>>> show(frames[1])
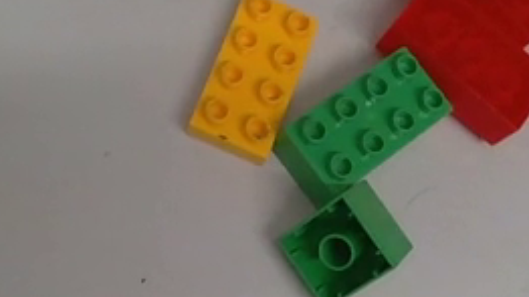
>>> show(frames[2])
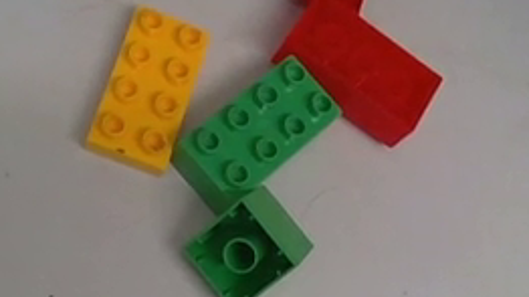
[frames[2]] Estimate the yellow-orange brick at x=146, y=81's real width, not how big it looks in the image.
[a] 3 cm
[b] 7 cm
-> [a] 3 cm
